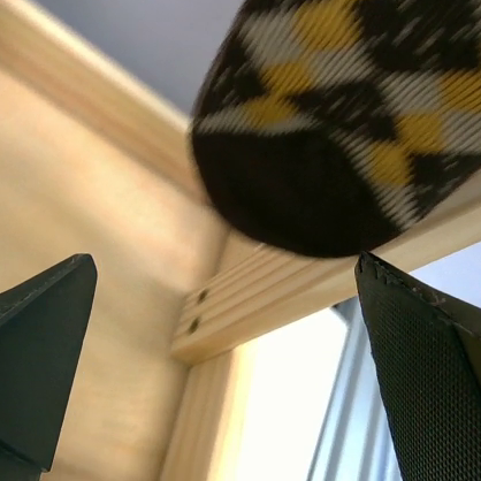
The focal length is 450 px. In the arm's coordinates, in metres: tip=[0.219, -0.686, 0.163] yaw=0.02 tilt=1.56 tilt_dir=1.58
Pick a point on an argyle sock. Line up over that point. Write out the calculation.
Argyle sock: pixel (387, 56)
Where the gripper would land: (71, 374)
Offset right in the picture ≈ -0.007 m, ignoring height (the point only appears right of the landing spot because of the viewpoint)
Offset up in the picture ≈ 0.015 m
Picture right, in the arm's axes = (cos(yaw), sin(yaw)) = (cos(0.02), sin(0.02)) = (1.000, 0.020)
Picture up, in the arm's axes = (-sin(yaw), cos(yaw)) = (-0.020, 1.000)
Move = offset right × picture right + offset up × picture up = -0.007 × (1.000, 0.020) + 0.015 × (-0.020, 1.000) = (-0.007, 0.015) m
Target = tip + move = (0.219, -0.686) + (-0.007, 0.015) = (0.212, -0.671) m
Length of the move = √((-0.007)² + 0.015²) = 0.017 m
Lined up already (within 0.02 m)? 0.017 < 0.02, so yes
